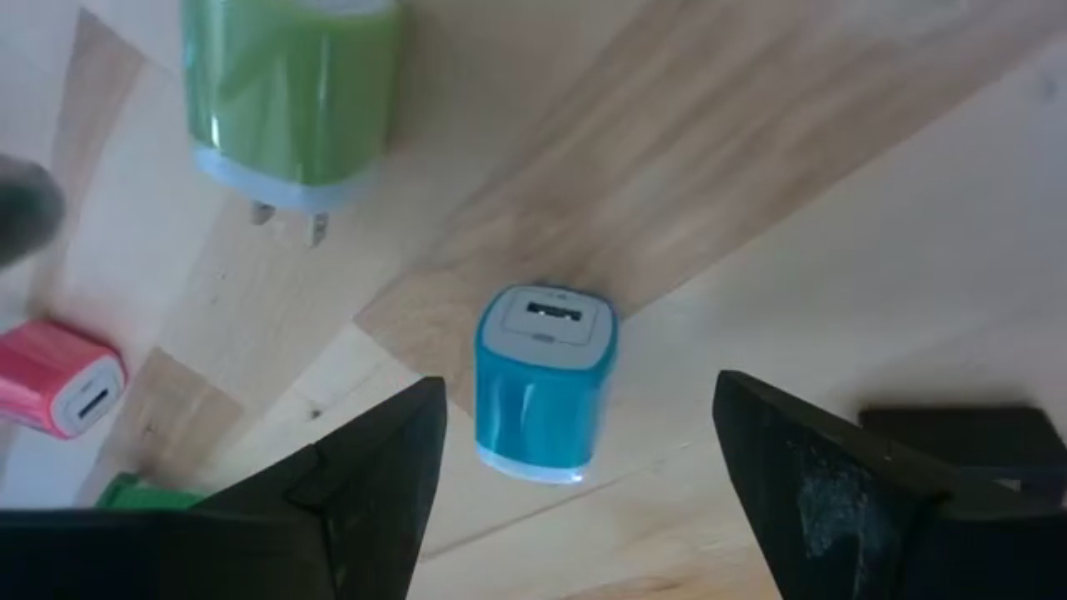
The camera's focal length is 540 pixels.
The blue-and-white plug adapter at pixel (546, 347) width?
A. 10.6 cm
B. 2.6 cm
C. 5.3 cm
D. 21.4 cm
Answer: B
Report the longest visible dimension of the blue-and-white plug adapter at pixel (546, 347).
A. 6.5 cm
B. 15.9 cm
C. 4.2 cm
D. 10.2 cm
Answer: C
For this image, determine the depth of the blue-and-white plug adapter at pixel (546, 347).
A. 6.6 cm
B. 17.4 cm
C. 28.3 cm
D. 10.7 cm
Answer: D
